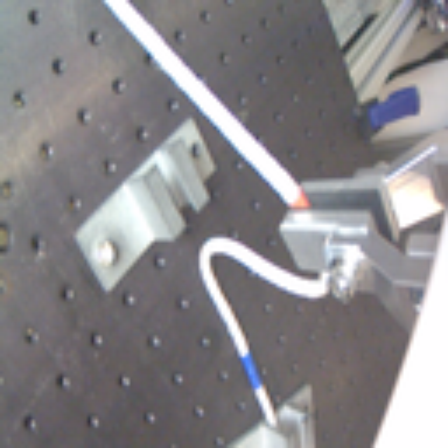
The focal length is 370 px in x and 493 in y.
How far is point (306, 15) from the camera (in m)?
0.297
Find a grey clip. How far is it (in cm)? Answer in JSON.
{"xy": [152, 215], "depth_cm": 19.5}
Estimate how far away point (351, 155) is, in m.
0.331
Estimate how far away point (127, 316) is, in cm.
20.4
